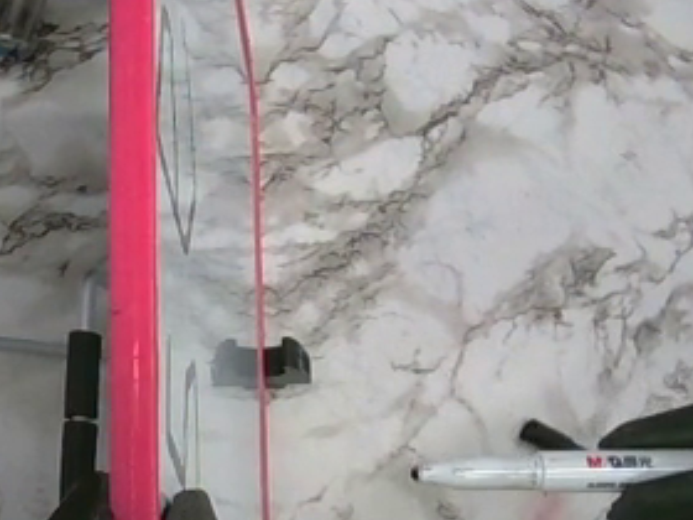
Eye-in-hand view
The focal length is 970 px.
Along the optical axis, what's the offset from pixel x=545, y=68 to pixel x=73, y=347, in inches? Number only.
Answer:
-9.7
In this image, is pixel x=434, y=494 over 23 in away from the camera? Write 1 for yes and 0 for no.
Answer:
0
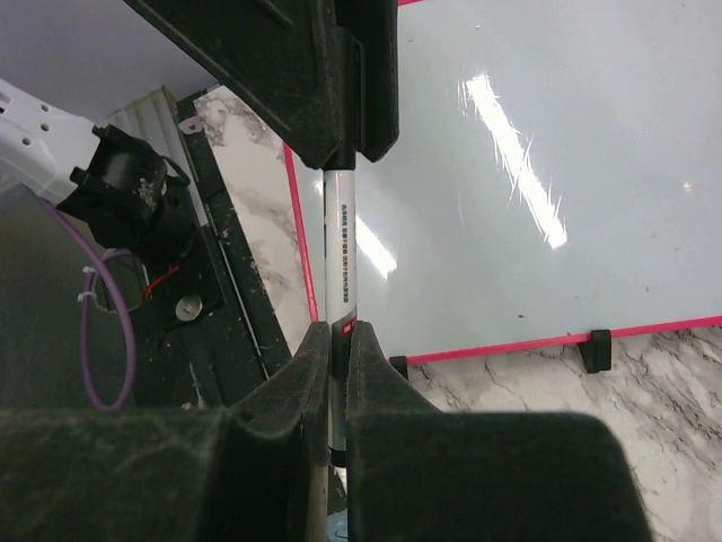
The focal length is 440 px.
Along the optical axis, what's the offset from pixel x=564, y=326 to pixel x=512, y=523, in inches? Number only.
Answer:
-11.9
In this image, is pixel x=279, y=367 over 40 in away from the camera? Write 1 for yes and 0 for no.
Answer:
0
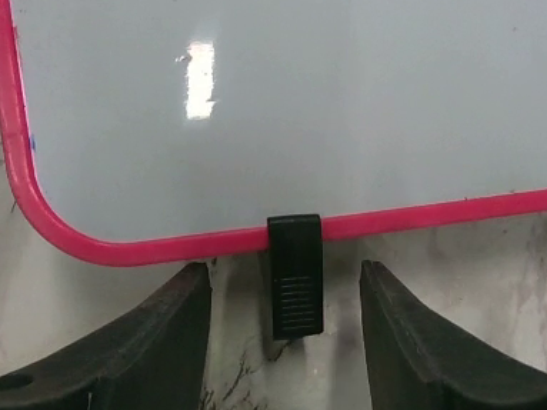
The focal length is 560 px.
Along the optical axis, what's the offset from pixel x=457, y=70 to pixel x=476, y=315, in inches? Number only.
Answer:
1.1
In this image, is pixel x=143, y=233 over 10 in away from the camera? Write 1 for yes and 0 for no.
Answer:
0
